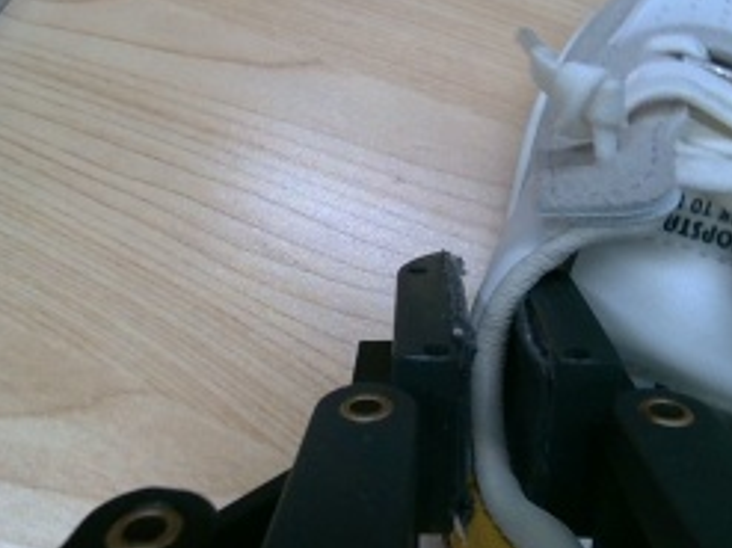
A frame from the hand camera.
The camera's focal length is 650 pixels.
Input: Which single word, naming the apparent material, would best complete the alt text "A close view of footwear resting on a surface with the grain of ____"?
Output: Wood
Input: What's the depth of the point at (69,185) in this frame?
Output: 16.9cm
Input: From this vantage point, how far off is the point at (111,191)?
Output: 16.8cm
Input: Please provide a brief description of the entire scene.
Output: A white shoe with tied white laces and dark printed lettering is partly visible on the right, resting on a light surface with a wood-grain pattern. The black jaws of a gripper extend from the bottom edge, with a pale, cord-like strip running between them. The left side of the surface is largely clear, with a soft patch of reflected light near the middle.
Input: Find the distance between the point at (25,271) and the camera.
Output: 16.1cm
Input: Could you figure out which of the white shoe at (700,229) and the point at (383,122) is farther away?
Output: the point at (383,122)
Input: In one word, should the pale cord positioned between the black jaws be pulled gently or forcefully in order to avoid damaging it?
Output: Gently
